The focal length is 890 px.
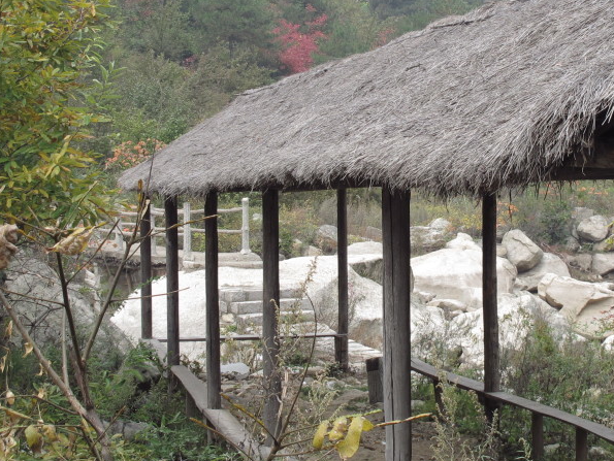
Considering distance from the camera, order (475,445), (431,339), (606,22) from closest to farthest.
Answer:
(606,22) → (475,445) → (431,339)

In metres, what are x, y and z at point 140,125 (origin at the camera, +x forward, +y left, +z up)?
(20.56, 3.77, 2.41)

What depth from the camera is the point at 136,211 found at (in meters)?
2.42

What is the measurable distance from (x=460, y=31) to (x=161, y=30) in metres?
21.2

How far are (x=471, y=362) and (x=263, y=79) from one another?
16847 mm

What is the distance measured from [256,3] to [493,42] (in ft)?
74.9

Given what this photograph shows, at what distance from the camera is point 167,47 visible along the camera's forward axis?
26550 mm

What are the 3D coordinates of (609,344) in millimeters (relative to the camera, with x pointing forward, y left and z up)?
(11259, -3879, -1476)

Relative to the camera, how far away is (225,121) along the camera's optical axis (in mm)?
10091

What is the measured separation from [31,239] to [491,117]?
7.55 ft

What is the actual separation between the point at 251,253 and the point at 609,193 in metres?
10.6

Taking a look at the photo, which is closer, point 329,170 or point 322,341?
point 329,170

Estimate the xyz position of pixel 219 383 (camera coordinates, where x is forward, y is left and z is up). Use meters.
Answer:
(7.59, 0.72, -1.26)

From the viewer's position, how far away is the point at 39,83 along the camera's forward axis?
18.7ft

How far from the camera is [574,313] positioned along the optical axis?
1367cm

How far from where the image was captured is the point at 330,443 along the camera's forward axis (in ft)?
6.70

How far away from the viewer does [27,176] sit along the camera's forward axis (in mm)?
5106

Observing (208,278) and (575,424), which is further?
(208,278)

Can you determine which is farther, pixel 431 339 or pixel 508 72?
pixel 431 339

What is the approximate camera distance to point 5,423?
2.27m

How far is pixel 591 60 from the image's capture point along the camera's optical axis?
12.3 feet

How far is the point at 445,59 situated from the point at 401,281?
1.71 m

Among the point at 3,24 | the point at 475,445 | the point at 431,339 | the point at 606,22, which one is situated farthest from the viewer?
the point at 431,339
